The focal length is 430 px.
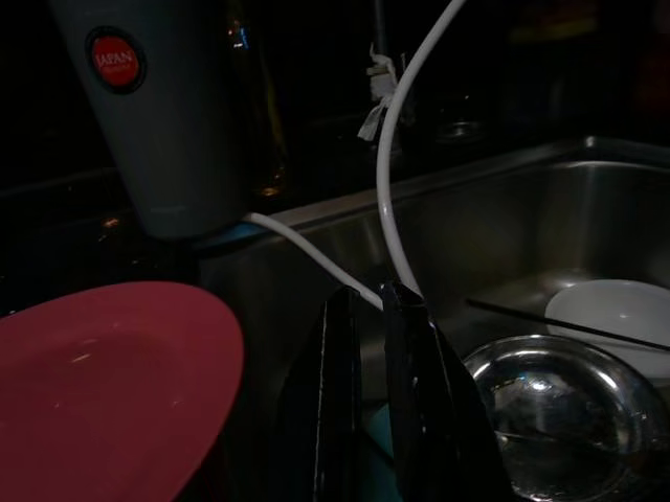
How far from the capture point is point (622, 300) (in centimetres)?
50.2

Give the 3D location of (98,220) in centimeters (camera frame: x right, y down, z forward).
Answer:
(-27.5, -3.2, 48.1)

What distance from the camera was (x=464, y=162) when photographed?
50.9cm

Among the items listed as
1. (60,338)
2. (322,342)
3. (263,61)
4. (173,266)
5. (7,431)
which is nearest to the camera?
(322,342)

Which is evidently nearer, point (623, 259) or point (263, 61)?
point (263, 61)

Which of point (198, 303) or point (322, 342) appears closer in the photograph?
point (322, 342)

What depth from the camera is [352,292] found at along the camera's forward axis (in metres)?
0.101

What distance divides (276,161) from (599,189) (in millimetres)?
387

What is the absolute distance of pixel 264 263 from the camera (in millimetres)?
437

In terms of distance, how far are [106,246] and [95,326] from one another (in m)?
0.166

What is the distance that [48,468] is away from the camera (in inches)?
7.39

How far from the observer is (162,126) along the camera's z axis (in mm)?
348

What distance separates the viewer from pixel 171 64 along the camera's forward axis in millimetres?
331

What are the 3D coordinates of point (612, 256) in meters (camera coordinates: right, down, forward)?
(0.336, 0.011, 0.528)

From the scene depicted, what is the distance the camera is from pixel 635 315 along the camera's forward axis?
1.591ft

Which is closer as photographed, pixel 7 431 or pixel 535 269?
pixel 7 431

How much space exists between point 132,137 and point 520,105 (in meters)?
0.476

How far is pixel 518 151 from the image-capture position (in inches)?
20.68

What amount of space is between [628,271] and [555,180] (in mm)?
142

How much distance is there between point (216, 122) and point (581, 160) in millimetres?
432

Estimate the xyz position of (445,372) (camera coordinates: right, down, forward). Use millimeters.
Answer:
(18, 21, 73)

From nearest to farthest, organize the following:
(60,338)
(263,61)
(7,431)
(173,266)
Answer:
1. (7,431)
2. (60,338)
3. (173,266)
4. (263,61)

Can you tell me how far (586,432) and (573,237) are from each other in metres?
0.270
